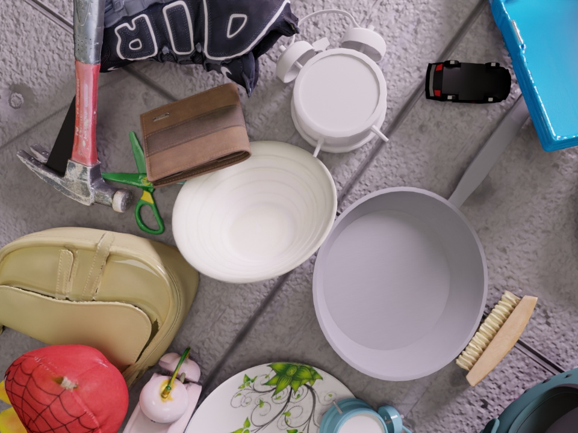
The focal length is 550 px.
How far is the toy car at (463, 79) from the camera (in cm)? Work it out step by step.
Endpoints: (425, 79), (511, 84)
Physical span: about 9.3 cm
Span in pixels = sqrt((511 - 425)^2 + (84 - 79)^2) = 86 px
Depth = focal length * physical span / span in pixels = 550 * 9.3 / 86 = 59.5 cm
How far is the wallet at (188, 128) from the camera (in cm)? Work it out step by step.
Endpoints: (143, 151), (244, 119)
Physical span: about 11.8 cm
Span in pixels = sqrt((244 - 143)^2 + (151 - 119)^2) = 106 px
Depth = focal length * physical span / span in pixels = 550 * 11.8 / 106 = 61.2 cm
